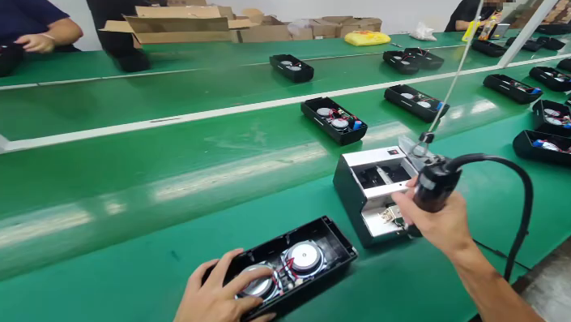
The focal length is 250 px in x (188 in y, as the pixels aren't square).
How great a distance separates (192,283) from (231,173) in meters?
0.304

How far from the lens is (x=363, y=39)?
4.261ft

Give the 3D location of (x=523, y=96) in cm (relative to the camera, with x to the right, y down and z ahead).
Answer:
(99.4, -34.1, 84.4)

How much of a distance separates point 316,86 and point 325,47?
20.35 inches

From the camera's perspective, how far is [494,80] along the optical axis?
0.914 metres

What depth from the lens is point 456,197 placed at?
29.5 centimetres

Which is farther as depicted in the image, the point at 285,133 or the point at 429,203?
the point at 285,133

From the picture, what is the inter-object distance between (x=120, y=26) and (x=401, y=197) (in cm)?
132.9

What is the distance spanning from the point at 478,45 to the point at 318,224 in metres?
1.877

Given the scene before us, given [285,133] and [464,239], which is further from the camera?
[285,133]

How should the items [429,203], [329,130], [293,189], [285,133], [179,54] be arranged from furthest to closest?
[179,54]
[285,133]
[329,130]
[293,189]
[429,203]

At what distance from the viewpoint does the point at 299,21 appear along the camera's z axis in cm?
269.4

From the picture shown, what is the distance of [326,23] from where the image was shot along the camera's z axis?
277.1cm

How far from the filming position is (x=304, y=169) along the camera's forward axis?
2.141 ft

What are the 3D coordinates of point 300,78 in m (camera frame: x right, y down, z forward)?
(0.058, -0.433, 0.970)

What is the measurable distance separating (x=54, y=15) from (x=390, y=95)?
5.039ft

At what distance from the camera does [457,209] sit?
295mm

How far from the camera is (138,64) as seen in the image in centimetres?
110.6

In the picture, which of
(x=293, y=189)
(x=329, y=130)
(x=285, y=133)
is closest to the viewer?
(x=293, y=189)

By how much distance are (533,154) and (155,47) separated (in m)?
1.428

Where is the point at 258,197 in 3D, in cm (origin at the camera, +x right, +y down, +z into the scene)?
(-5.0, 9.9, 60.2)

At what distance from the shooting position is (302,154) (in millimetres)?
687

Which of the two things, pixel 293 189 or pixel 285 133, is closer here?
pixel 293 189
